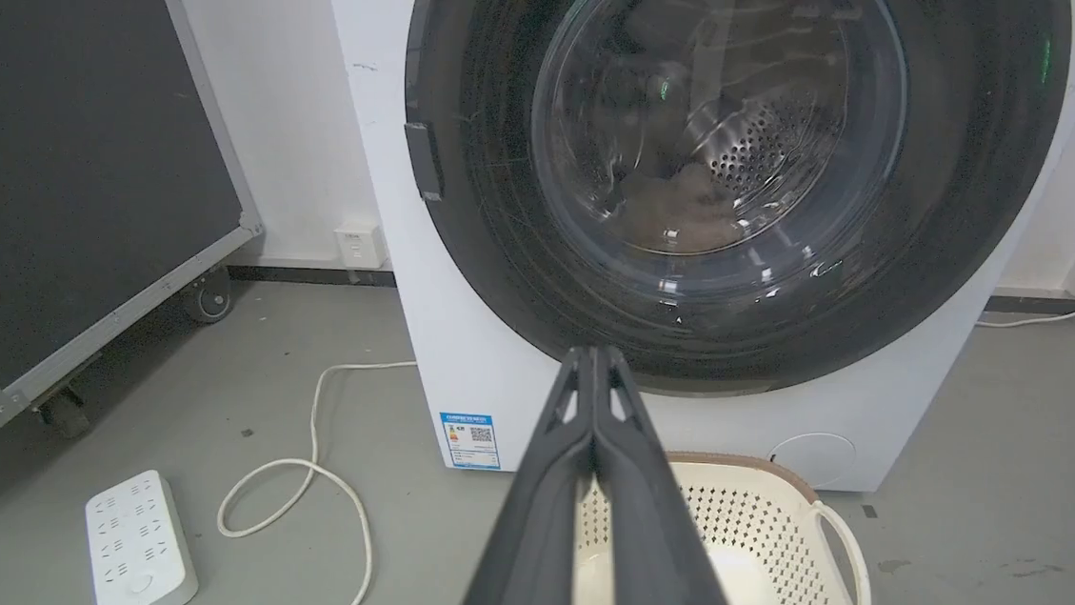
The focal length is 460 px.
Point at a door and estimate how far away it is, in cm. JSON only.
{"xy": [527, 276], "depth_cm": 43.9}
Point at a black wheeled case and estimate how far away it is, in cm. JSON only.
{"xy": [98, 191], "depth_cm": 69.5}
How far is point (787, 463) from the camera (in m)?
0.608
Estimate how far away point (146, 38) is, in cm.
75.5
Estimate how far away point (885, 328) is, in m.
0.416
